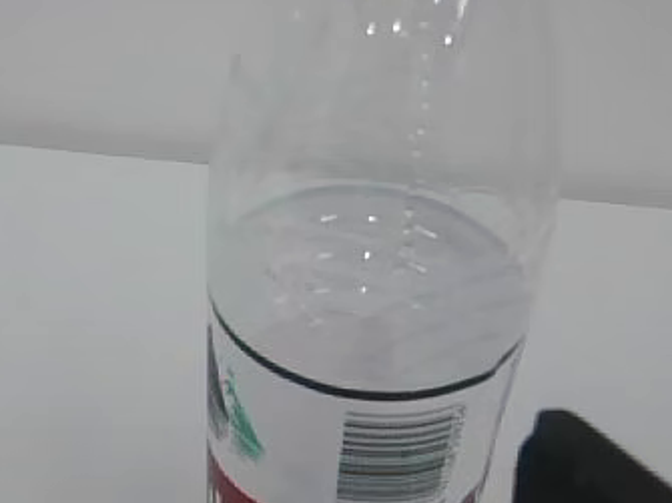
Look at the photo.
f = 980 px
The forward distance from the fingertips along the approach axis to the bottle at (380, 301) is 4.6 centimeters.
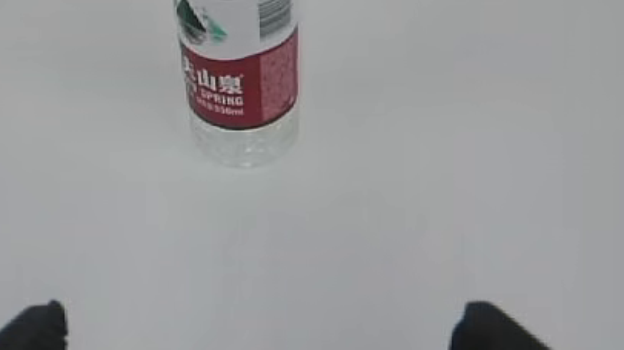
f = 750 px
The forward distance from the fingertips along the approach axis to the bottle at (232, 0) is 24.0 centimeters.
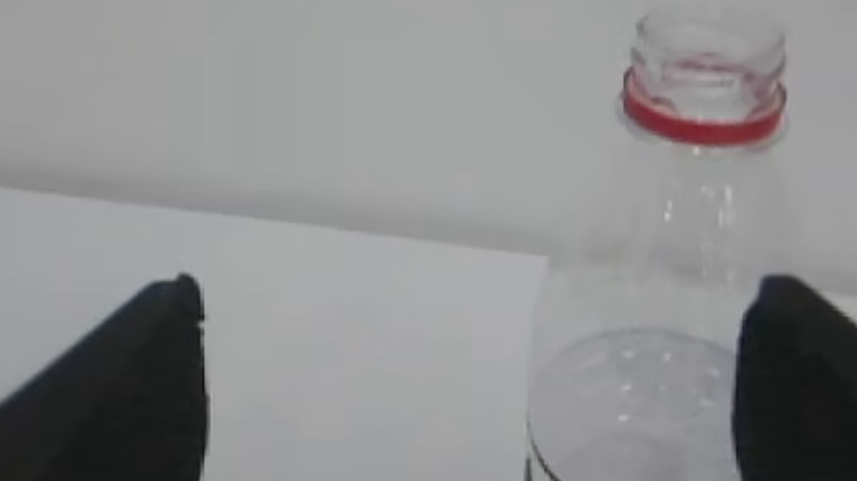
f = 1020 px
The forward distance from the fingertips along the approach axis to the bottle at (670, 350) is 6.9 centimeters.
